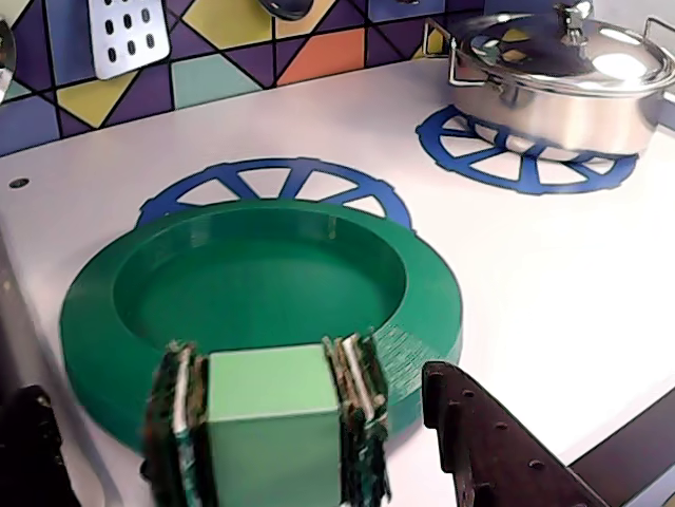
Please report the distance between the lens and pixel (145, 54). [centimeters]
34.2
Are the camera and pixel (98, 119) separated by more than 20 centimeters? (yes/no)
Yes
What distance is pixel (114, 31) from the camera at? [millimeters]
329
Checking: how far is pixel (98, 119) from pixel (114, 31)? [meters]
0.055
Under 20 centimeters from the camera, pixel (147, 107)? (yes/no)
No
